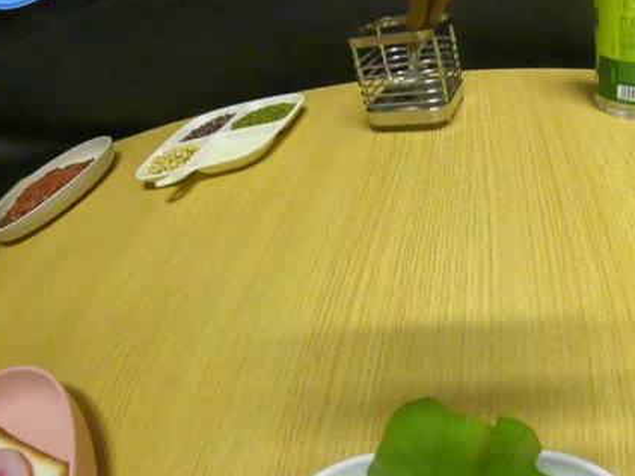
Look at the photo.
the green-labelled bottle @ 628,27 z distance from camera: 12.2 inches.
depth at the pink plate @ 55,436: 9.3 inches.
dist the pink plate @ 55,436 to the spot at pixel 171,472: 3.5 inches.
